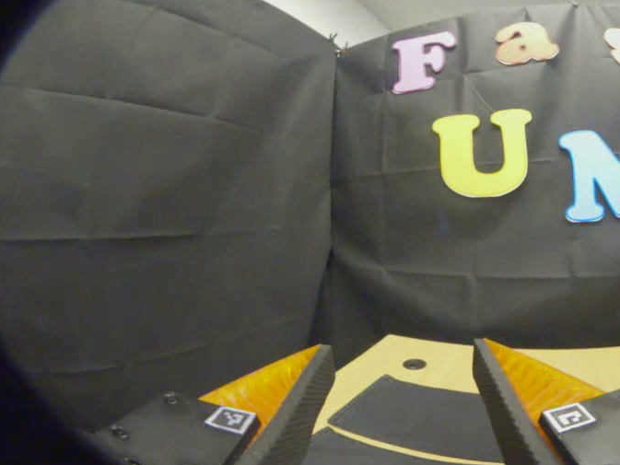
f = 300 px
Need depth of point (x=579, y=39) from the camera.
471 mm.
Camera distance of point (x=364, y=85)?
1251 mm.
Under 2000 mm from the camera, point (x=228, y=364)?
Yes.
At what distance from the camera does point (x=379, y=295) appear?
1184 mm.
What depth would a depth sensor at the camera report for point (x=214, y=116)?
983 mm.
